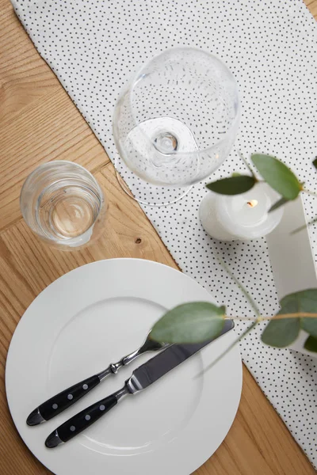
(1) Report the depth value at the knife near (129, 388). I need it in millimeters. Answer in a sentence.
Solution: I'd estimate 721mm.
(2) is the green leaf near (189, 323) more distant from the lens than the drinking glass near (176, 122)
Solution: no
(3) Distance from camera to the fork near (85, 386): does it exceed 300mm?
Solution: yes
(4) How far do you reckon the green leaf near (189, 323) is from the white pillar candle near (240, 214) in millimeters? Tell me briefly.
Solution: Around 234mm.
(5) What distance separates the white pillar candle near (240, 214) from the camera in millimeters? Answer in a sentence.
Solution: I'd say 714mm.
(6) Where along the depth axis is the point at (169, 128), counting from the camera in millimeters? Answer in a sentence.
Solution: It's roughly 734mm from the lens.
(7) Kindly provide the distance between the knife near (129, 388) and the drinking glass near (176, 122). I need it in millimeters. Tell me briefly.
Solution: Around 270mm.
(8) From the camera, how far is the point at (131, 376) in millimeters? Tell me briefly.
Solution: Roughly 724mm.
